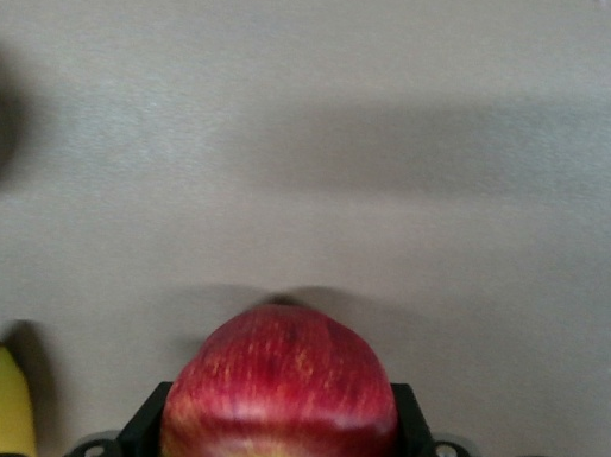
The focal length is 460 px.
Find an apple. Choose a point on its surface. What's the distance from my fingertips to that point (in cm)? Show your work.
Where the fingertips would meet: at (283, 417), depth ≈ 16.4 cm
Apple: at (281, 419), depth ≈ 11.2 cm
Forward = object depth - fingertip depth = 11.2 - 16.4 = -5.2 cm
Right of the fingertips ≈ 0.3 cm
Down from the fingertips ≈ -1.9 cm
Straight-line distance = sqrt(forward^2 + right^2 + down^2) = sqrt((-5.2)^2 + 0.3^2 + (-1.9)^2) = 5.5 cm
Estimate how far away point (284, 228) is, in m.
0.167
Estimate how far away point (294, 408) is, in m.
0.112
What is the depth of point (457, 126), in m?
0.158
